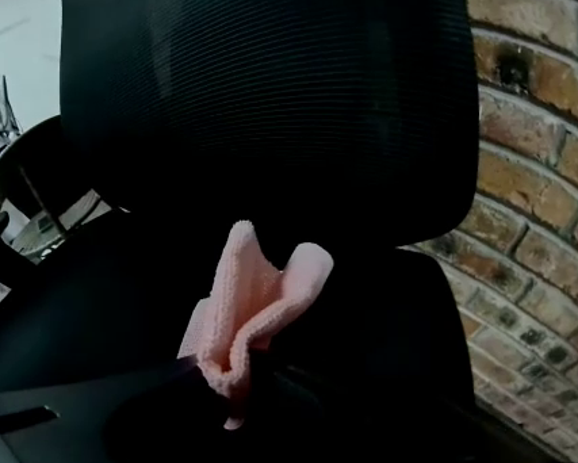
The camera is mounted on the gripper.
The photo places the spot at x=226, y=364 at a depth of 8.4cm.
The camera is separated from the spot at x=217, y=332 by 8.8cm.
Straight-line distance, the spot at x=230, y=420 to the spot at x=226, y=364: 4.2cm.
From the viewpoint of this photo, the spot at x=230, y=420 is 8.6cm away.
The distance between the lens and the spot at x=230, y=310 is 9.5cm.
